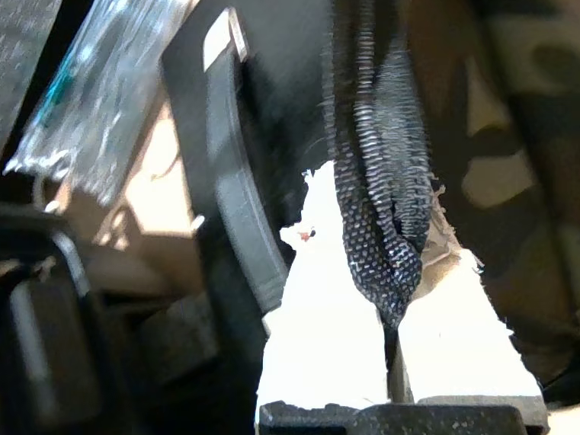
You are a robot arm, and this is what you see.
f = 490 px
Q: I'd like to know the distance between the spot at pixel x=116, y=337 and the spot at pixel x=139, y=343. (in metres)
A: 0.028
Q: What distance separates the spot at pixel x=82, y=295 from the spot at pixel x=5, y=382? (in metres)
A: 0.070
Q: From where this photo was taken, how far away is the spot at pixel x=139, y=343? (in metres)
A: 0.365
